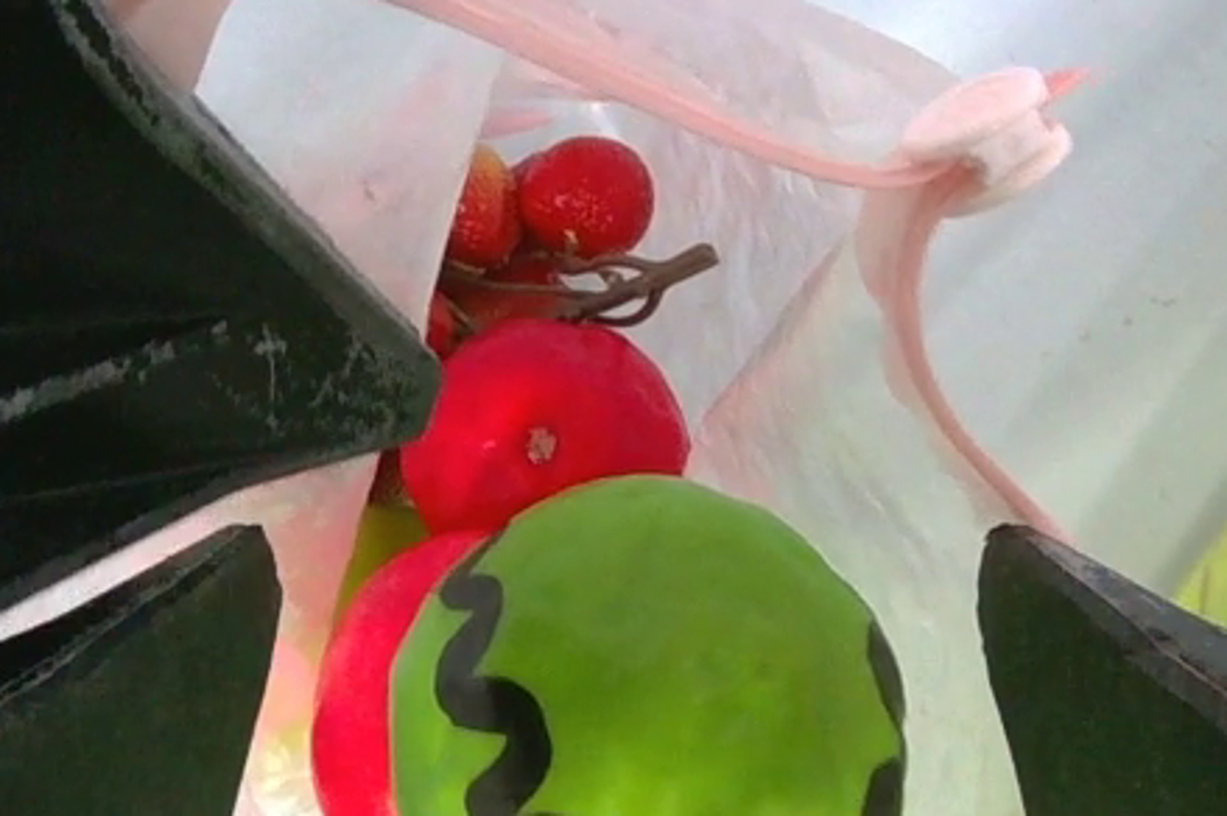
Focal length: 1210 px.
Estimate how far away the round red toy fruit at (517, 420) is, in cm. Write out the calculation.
Actual size ≈ 6.5 cm
Edge pixels: (399, 456), (662, 377)
Size in pixels = √((662 - 399)² + (456 - 377)²) = 275 px
Depth = focal length × actual size / size in pixels = 1210 × 6.5 / 275 = 28.6 cm
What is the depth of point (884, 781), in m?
0.17
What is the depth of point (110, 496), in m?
0.12
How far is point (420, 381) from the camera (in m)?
0.15
